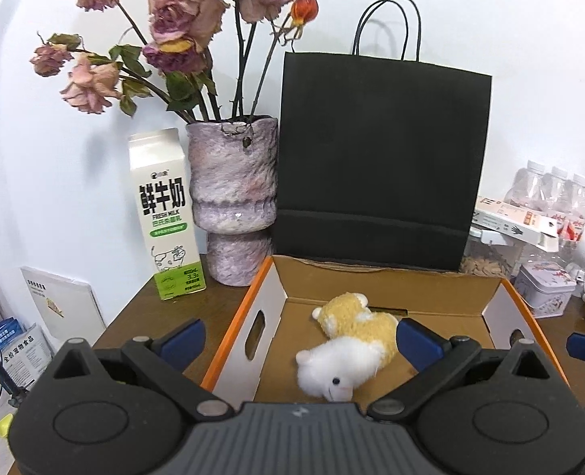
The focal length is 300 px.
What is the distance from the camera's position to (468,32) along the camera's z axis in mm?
322

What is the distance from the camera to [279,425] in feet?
0.174

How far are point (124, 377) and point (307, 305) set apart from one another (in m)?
0.330

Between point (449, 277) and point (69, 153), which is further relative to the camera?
point (69, 153)

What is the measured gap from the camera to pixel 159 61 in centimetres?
23.9

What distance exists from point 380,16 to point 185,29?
29.6 centimetres

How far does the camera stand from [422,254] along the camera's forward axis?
366mm

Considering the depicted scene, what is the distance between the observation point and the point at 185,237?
0.388 metres

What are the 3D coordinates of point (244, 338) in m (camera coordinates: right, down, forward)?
(-0.047, 0.097, 0.273)

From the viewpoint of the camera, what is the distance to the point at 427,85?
11.23 inches

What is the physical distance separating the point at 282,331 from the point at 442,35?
486 millimetres

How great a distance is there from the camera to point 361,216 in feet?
1.207

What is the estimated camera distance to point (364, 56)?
0.295m

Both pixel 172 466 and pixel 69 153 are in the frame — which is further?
pixel 69 153

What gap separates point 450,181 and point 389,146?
0.283 feet

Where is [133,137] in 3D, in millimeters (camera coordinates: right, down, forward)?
(-208, -131, 337)

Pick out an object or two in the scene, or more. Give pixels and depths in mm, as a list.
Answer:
- milk carton (164, 216): 364 mm
- black paper bag (383, 160): 335 mm

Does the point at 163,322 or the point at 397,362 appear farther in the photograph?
the point at 163,322
